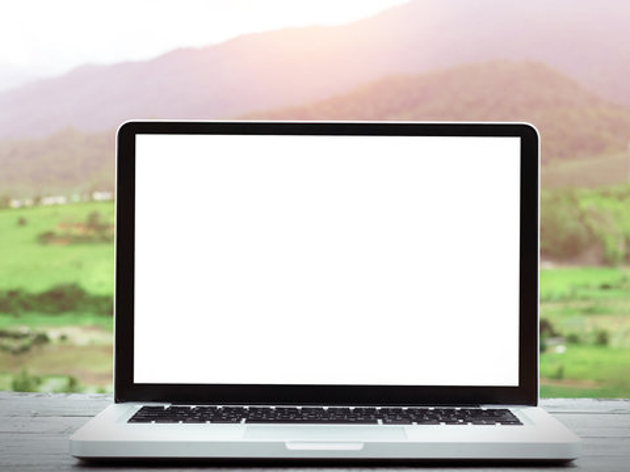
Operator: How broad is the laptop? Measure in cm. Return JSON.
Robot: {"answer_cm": 31}
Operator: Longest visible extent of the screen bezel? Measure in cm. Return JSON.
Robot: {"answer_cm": 31}
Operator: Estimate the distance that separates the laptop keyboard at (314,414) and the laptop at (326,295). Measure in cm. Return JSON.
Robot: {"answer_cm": 9}
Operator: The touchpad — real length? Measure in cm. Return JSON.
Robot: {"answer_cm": 11}
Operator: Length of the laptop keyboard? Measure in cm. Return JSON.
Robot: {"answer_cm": 27}
